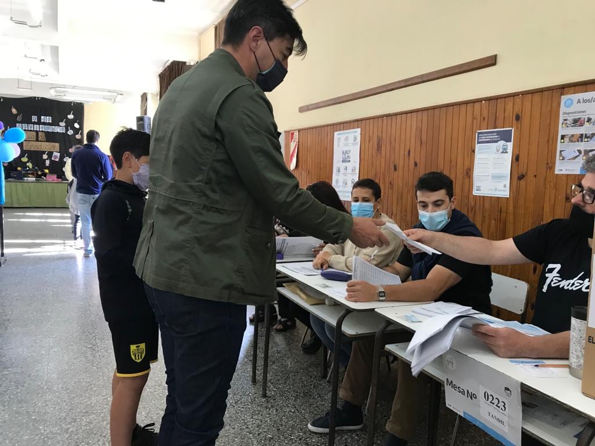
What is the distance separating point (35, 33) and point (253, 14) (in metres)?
7.25

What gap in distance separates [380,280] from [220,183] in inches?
42.1

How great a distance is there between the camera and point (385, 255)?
8.23ft

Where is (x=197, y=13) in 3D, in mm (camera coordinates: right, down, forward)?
(-1473, -3104, 6430)

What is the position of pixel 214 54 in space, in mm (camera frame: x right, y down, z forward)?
(-228, -464, 1199)

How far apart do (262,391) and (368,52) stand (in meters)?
2.79

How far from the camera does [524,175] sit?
7.76ft

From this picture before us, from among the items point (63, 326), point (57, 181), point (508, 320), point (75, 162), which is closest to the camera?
point (508, 320)

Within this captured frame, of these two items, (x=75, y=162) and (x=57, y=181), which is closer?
(x=75, y=162)

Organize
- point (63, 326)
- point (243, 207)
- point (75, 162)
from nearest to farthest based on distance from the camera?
1. point (243, 207)
2. point (63, 326)
3. point (75, 162)

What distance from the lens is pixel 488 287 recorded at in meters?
1.94

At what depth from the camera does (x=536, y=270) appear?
230cm

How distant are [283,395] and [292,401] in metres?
0.08

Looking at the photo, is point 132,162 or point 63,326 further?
point 63,326

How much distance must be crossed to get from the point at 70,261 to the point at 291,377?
433cm

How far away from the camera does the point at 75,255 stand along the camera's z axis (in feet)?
20.2

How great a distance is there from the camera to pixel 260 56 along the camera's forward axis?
1.23 meters

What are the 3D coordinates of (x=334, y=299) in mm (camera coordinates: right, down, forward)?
(155, 316, 1799)

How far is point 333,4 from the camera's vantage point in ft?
13.6

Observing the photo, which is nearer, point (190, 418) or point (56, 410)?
point (190, 418)

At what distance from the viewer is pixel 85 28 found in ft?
22.2

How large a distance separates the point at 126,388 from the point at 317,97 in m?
3.54

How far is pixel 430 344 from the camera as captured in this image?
117 centimetres
